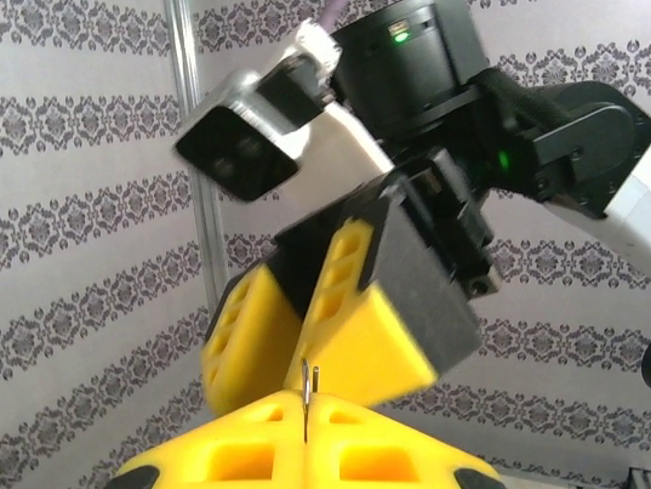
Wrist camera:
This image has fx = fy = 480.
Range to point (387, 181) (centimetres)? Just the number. 17.5
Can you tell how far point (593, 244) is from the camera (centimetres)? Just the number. 70.9
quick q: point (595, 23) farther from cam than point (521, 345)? Nope
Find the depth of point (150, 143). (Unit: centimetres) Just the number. 79.7
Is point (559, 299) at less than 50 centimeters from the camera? Nope
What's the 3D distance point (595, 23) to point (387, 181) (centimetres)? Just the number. 62.1
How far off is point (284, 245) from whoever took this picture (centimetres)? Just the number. 20.7
